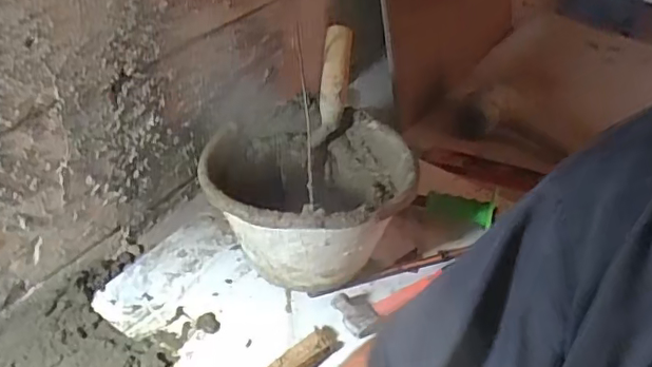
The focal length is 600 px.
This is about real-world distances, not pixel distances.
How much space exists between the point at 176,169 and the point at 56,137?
0.196 m

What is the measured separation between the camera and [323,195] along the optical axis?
0.722m

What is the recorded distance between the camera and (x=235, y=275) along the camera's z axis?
2.501ft

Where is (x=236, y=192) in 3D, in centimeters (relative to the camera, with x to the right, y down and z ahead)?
(-12.1, 1.2, 81.1)

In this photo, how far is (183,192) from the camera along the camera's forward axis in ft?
2.728

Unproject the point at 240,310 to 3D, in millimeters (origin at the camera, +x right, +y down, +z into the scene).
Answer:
(-103, 152, 715)

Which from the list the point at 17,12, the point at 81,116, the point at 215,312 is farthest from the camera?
the point at 215,312

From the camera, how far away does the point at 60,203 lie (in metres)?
0.668

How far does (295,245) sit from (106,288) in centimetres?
24.9

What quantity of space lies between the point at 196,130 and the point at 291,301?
0.857 ft

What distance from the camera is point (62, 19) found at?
1.882ft

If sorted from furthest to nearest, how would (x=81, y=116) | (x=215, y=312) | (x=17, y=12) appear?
1. (x=215, y=312)
2. (x=81, y=116)
3. (x=17, y=12)

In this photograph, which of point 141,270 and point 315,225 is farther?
point 141,270

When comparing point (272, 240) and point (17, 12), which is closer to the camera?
point (17, 12)

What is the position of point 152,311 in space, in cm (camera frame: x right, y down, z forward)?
(-20.4, 15.0, 70.3)

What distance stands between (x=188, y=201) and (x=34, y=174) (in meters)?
0.251

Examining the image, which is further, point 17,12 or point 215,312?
point 215,312

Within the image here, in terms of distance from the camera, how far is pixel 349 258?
0.698 metres

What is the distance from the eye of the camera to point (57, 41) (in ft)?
1.889

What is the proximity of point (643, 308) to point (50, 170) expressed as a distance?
1.916ft

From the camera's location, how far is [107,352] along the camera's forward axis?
2.159ft

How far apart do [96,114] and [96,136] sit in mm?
26

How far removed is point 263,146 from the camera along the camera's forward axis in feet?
2.516
